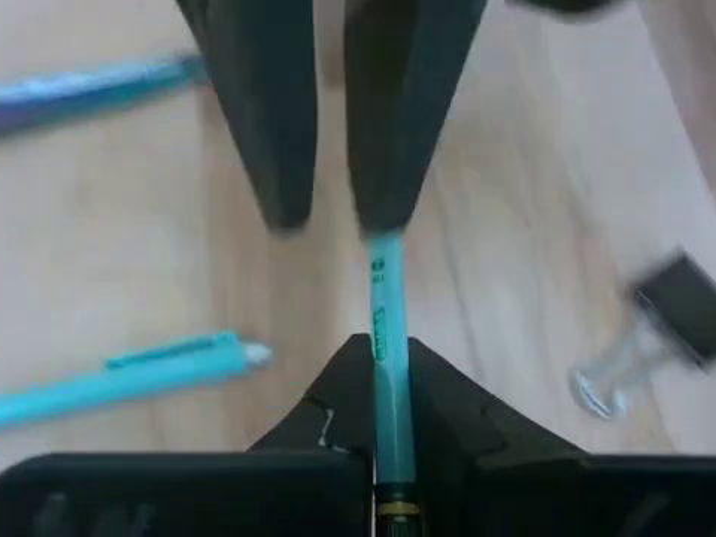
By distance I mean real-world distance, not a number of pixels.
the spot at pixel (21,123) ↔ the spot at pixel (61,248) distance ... 0.045 meters.
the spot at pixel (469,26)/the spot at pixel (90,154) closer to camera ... The spot at pixel (469,26).
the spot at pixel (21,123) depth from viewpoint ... 0.150 meters.
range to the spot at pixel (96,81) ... 0.154 meters.
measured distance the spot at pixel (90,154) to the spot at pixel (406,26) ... 0.122 meters.
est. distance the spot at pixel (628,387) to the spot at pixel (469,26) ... 0.126 meters.
